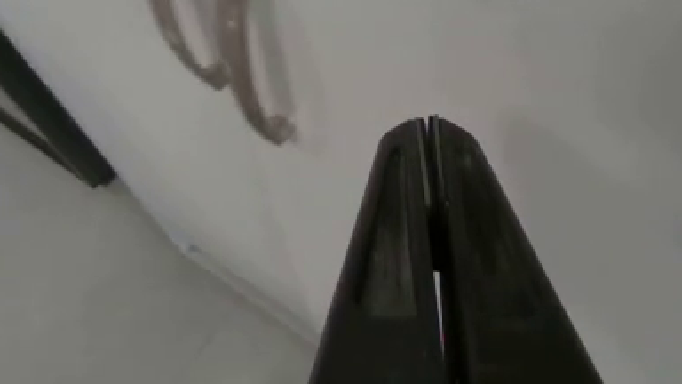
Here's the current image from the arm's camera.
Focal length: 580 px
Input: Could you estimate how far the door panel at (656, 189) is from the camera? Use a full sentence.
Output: Seen from the camera, the door panel at (656, 189) lies at a depth of 18.1 centimeters.
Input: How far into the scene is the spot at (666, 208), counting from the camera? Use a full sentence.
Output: Relative to the camera, the spot at (666, 208) sits at a depth of 18.6 centimeters.
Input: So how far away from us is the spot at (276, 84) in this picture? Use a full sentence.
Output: The estimated depth of the spot at (276, 84) from the camera is 28.4 centimeters.
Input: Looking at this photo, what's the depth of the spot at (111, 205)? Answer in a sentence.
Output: The distance between the camera and the spot at (111, 205) comes out to 109.3 centimeters.
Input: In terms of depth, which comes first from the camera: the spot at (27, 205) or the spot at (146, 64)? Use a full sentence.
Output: Out of the spot at (27, 205) and the spot at (146, 64), closest to the camera is the spot at (146, 64).
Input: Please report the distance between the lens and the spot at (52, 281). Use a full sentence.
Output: The distance between the lens and the spot at (52, 281) is 105.9 centimeters.
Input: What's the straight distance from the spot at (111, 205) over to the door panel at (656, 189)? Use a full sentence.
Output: A string stretched from the spot at (111, 205) to the door panel at (656, 189) would measure 105.0 centimeters.
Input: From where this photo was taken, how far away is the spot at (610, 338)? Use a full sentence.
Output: From the viewpoint of this photo, the spot at (610, 338) is 27.8 centimeters away.
